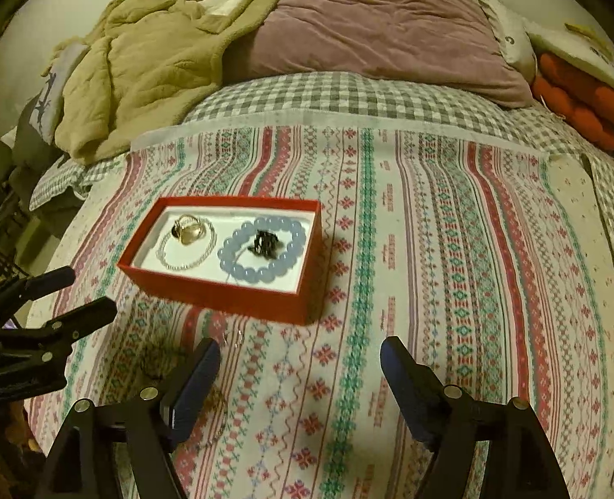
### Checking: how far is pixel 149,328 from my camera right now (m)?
About 0.218 meters from the camera.

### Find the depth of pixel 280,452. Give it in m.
That's 0.147 meters.

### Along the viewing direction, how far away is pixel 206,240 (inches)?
Approximately 9.2 inches.

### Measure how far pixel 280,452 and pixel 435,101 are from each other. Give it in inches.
Somewhere around 21.4 inches.

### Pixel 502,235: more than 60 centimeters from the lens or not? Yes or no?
No.

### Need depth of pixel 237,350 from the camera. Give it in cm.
Its depth is about 20.2 centimeters.

